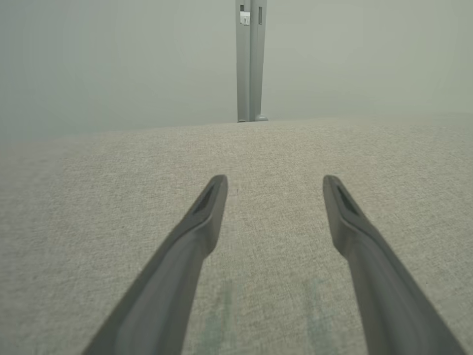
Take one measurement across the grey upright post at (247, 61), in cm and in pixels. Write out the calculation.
Real span ≈ 7.0 cm
Edges: (236, 61), (264, 61)
Span in the image = 264 − 236 = 28 px
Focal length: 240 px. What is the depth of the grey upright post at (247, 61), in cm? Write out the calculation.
Distance = focal length × real span ÷ span in the image = 240 × 7.0 ÷ 28 = 60.0 cm
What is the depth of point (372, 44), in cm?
66.1
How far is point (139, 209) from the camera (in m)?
0.184
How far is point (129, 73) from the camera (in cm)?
53.0
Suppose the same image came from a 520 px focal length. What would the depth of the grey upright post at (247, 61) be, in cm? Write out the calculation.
Distance = focal length × real span ÷ span in the image = 520 × 7.0 ÷ 28 = 130.0 cm
